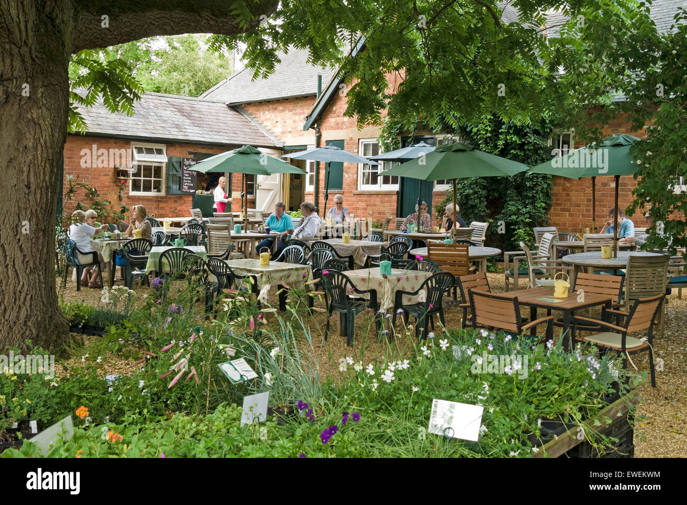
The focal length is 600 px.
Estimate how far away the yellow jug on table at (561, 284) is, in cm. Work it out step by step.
Edge pixels: (562, 271), (561, 298)
Actual size ≈ 26.3 cm
Size in pixels = sqrt((562 - 561)^2 + (298 - 271)^2) = 27 px
Distance from the camera = focal length * actual size / size in pixels = 600 * 26.3 / 27 = 584.4 cm
